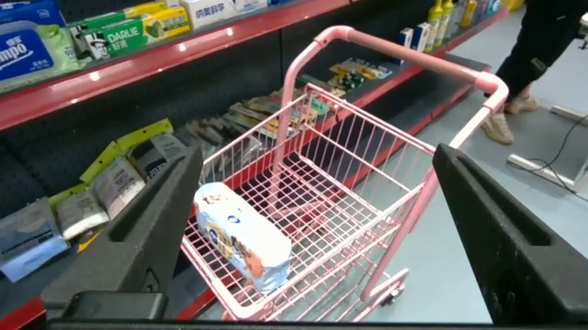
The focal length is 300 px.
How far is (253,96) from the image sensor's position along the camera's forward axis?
1141mm

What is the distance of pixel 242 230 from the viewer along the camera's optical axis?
0.529m

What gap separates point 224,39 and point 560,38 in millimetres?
1552

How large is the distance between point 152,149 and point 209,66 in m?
0.321

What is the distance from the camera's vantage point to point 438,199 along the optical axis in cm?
137.3

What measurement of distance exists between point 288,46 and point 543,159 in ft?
4.958

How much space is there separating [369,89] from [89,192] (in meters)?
0.983

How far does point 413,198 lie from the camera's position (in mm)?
517

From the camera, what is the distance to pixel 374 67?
126.2 centimetres

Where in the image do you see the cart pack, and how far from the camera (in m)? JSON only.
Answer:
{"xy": [241, 236], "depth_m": 0.524}

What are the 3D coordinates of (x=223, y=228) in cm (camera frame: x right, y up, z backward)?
(-12.0, -11.4, -54.1)

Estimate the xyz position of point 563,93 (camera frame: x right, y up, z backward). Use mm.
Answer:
(1848, 490, -2047)

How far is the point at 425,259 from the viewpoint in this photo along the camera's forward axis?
1.197 m

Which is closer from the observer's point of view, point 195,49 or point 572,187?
point 195,49

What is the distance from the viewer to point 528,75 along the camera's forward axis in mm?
1517

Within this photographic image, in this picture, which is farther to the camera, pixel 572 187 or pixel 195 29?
pixel 572 187

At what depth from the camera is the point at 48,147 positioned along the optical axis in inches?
30.46

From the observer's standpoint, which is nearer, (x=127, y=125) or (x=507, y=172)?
(x=127, y=125)
